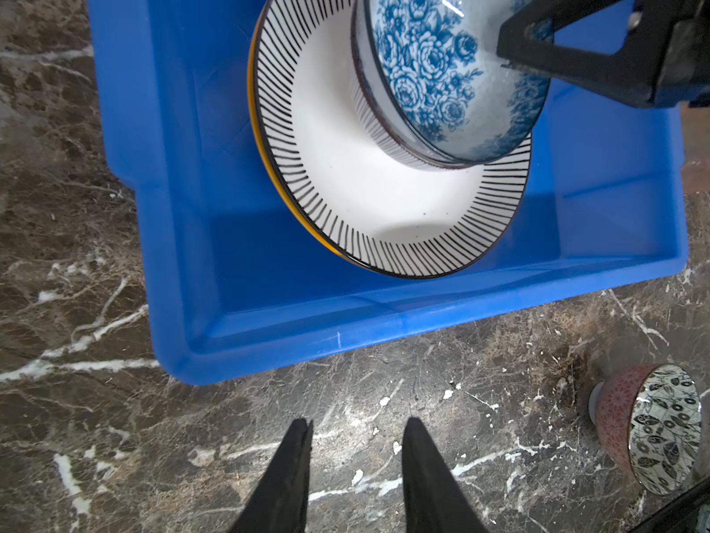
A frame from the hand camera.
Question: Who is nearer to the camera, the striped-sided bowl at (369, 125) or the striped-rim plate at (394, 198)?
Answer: It's the striped-sided bowl.

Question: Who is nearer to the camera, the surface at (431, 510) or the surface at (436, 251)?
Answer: It's the surface at (431, 510).

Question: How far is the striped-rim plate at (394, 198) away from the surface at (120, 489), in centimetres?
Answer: roughly 25.6 centimeters

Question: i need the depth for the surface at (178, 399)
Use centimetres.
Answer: 20.3 centimeters from the camera.

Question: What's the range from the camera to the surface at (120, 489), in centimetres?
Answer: Roughly 19.1 centimeters from the viewpoint.

